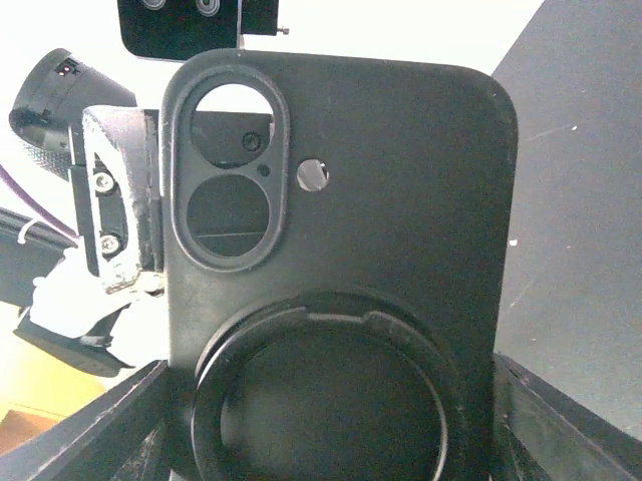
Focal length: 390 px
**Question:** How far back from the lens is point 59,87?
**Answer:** 20.1 cm

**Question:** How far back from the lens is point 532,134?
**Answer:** 39.5 cm

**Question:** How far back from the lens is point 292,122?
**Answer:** 7.7 cm

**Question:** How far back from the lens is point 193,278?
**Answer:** 8.1 cm

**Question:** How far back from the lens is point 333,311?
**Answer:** 7.7 cm

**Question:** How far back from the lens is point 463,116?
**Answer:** 7.8 cm

